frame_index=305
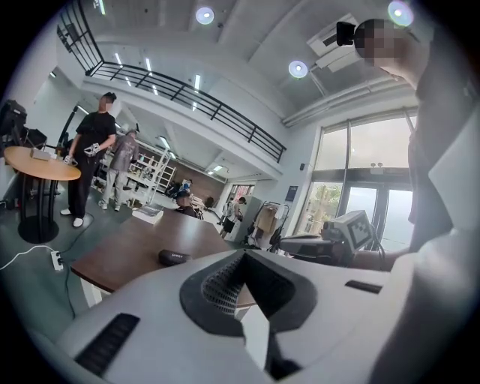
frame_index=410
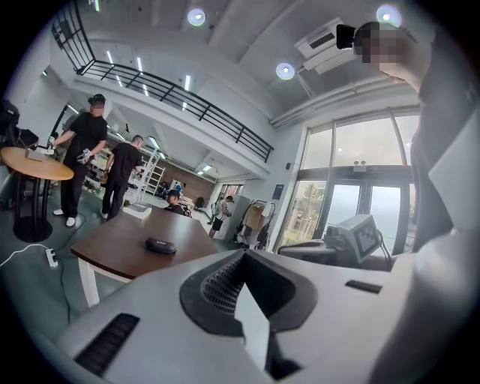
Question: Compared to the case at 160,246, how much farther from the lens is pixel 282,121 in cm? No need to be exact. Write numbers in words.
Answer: Three hundred fourteen centimetres.

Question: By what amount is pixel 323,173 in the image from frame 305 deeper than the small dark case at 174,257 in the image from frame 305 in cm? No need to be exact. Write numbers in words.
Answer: Two hundred seven centimetres.

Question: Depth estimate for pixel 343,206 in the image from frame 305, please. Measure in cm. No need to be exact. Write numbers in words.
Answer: One hundred eighty-five centimetres.

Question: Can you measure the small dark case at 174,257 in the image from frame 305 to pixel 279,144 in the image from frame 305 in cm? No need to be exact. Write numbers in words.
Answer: Four hundred nine centimetres.

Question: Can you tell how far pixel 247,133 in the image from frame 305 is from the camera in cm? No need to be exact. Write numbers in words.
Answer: Three hundred twenty-three centimetres.

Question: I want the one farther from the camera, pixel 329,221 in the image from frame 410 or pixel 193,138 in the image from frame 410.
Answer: Pixel 193,138 in the image from frame 410.

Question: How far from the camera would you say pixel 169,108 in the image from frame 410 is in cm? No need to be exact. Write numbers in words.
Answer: Two hundred nine centimetres.

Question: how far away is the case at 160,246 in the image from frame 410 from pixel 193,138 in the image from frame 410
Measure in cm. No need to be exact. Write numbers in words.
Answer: Two hundred seventy-five centimetres.

